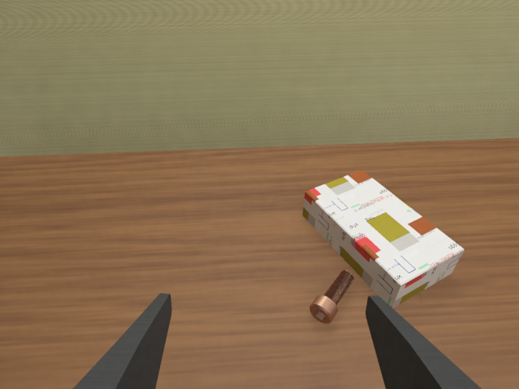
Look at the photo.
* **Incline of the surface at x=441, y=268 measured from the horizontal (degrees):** 90 degrees
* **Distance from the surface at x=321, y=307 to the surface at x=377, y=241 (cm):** 6.0 cm
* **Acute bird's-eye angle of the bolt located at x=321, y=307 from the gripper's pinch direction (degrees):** 52 degrees
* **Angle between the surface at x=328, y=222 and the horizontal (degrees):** 90 degrees
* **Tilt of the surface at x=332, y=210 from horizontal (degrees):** 1 degree
